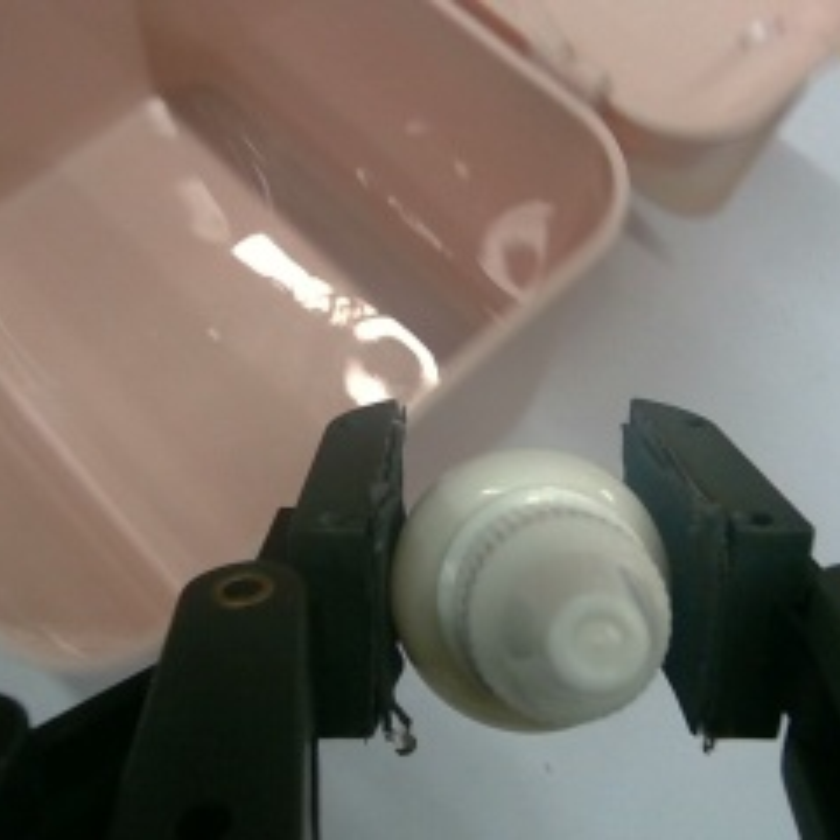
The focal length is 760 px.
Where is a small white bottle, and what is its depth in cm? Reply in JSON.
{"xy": [530, 565], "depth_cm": 7.4}
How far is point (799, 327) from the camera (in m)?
0.29
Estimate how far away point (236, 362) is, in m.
0.28
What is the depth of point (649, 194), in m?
0.31
